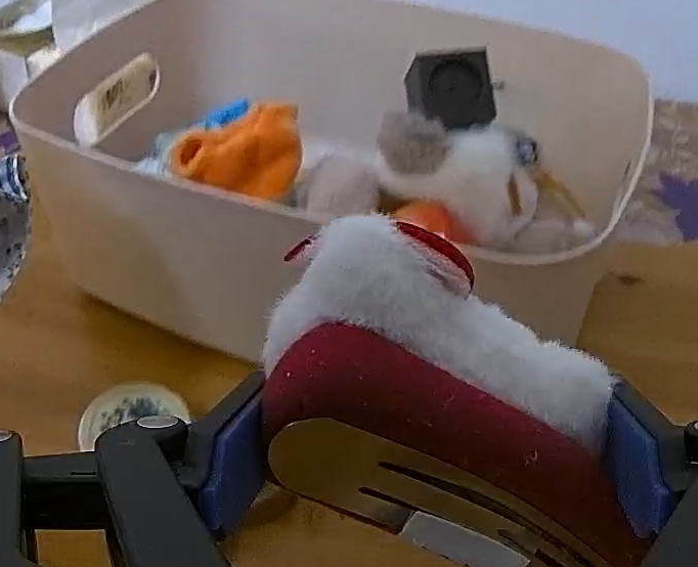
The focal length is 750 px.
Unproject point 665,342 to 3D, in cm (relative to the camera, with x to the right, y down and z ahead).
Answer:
(16.4, 3.3, 37.7)

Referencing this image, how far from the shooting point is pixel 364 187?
332 millimetres

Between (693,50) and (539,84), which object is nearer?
(539,84)

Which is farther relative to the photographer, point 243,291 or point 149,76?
point 149,76

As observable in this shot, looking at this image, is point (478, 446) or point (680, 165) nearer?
point (478, 446)

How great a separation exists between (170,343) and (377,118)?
0.188m

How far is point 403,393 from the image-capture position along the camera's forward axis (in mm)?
110

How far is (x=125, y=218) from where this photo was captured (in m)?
0.320

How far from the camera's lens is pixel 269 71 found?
474 mm

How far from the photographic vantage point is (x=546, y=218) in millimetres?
365

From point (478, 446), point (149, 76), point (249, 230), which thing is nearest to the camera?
point (478, 446)

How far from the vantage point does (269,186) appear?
0.329 metres

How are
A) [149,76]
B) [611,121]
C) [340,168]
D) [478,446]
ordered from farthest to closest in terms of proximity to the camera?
[149,76] → [611,121] → [340,168] → [478,446]

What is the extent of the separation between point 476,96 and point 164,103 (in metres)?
0.228

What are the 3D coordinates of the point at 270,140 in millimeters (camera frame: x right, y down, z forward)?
(-34, -61, 327)

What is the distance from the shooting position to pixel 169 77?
460 millimetres

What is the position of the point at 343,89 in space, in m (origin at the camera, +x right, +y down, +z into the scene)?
(-0.004, -0.119, 0.462)

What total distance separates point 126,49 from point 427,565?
0.321 metres

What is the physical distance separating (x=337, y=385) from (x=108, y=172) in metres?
0.225

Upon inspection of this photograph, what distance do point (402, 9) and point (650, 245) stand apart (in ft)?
0.665

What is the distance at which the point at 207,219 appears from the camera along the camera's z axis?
29.3 cm

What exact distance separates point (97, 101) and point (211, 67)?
0.263ft

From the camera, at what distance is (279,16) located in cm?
45.0
